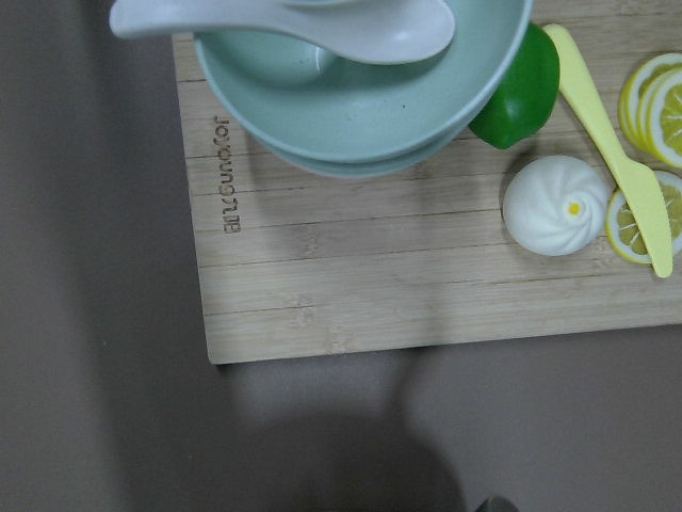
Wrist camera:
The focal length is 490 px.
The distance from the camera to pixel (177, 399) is 332mm.
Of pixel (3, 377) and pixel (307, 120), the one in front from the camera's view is pixel (307, 120).
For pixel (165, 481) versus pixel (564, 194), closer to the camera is pixel (564, 194).
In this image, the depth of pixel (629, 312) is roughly 329mm.
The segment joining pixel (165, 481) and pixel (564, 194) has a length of 319mm.
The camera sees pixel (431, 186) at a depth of 312mm.
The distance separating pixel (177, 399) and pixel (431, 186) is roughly 220mm.
